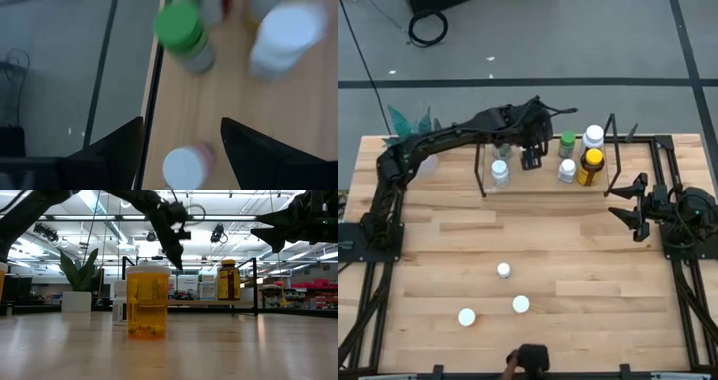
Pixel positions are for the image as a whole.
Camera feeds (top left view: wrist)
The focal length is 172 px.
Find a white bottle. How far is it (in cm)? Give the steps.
Pixel: (288, 31)
Opposite edges: (265, 16), (301, 54)
Size in pixels = √((301 - 265)² + (54 - 16)²) = 52 px
Real size ≈ 4.0 cm
Distance from the camera = focal length · real size / size in pixels = 172 · 4.0 / 52 = 13.2 cm
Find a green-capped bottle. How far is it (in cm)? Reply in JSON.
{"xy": [182, 26], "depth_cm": 14.7}
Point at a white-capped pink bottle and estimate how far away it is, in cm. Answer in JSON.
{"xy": [184, 166], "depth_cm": 14.9}
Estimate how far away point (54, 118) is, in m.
1.639
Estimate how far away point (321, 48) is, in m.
0.185
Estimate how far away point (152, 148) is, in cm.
24.7
